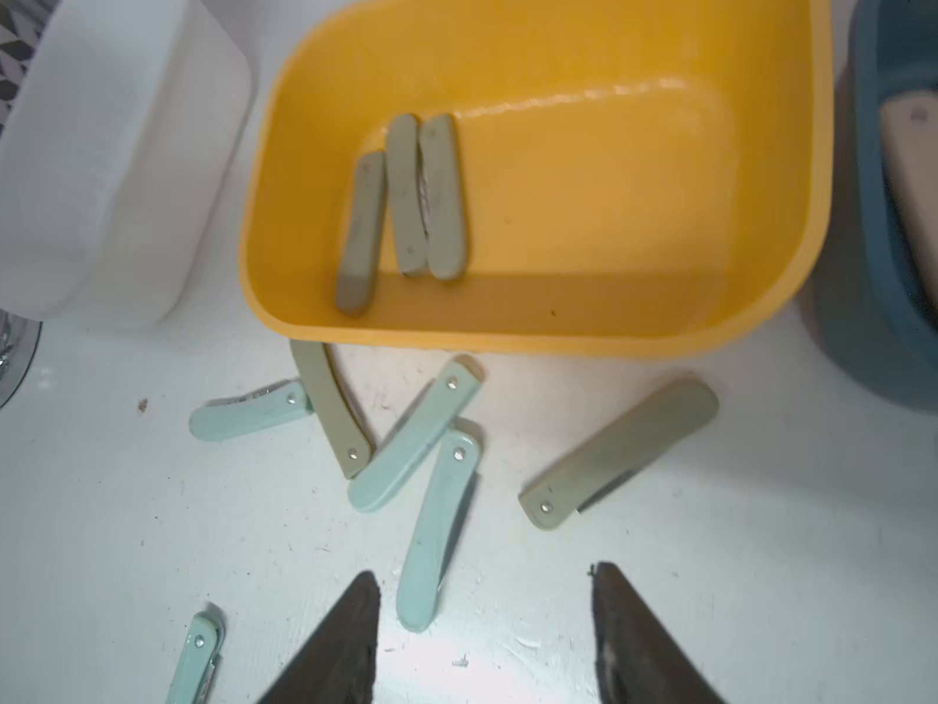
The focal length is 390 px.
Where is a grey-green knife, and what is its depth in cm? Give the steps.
Pixel: (619, 453)
Edge pixels: (527, 515), (709, 387)
Size in pixels = √((709 - 527)² + (515 - 387)²) = 223 px
Actual size ≈ 9.8 cm
Distance from the camera = focal length · actual size / size in pixels = 390 · 9.8 / 223 = 17.1 cm
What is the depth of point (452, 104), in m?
0.232
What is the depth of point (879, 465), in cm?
15.3
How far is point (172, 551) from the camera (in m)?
0.264
